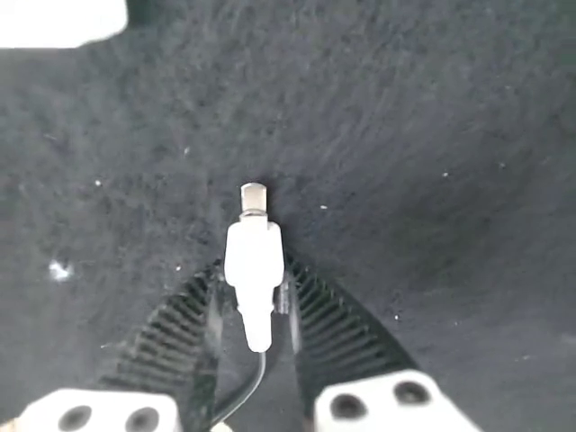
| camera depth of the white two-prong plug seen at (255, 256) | 10.5 cm |
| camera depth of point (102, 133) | 10.2 cm |
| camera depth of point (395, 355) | 8.7 cm |
